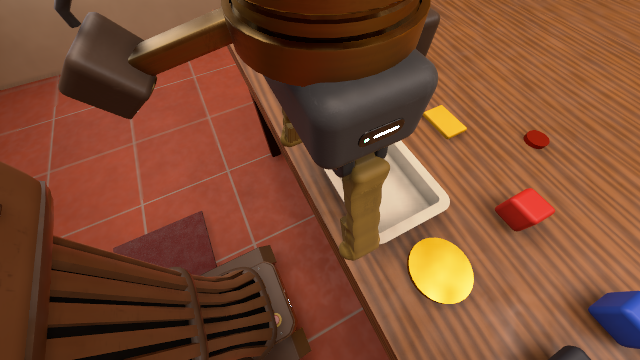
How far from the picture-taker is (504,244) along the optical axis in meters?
0.396

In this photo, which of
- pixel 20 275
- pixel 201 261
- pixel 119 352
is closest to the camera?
pixel 20 275

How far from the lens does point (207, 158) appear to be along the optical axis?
4.827 feet

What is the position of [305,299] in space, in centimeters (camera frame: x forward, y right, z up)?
(107.2, -6.7, -55.3)

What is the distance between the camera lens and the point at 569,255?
0.386 meters

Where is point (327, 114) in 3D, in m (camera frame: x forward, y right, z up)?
(0.067, 0.002, 0.019)

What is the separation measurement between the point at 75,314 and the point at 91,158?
1.710 meters

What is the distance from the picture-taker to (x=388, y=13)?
0.061m

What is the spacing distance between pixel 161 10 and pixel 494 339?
8.886 feet

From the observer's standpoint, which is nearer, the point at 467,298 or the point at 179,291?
the point at 467,298

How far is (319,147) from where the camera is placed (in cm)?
7.9

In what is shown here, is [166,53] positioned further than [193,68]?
No

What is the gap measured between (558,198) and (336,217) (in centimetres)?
42.0

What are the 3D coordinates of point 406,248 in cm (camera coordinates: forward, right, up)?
(39.6, 14.8, -11.7)

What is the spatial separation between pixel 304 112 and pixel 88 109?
2403 mm

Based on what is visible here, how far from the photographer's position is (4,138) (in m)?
1.578

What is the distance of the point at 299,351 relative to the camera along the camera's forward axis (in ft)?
2.886

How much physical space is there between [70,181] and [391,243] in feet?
6.296

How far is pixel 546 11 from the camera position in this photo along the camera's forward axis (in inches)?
30.06

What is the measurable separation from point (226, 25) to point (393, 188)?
41.5cm

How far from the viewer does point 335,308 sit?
3.453 feet

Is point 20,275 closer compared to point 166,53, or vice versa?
point 166,53

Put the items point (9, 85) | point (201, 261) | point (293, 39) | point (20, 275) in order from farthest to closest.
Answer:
1. point (9, 85)
2. point (201, 261)
3. point (20, 275)
4. point (293, 39)
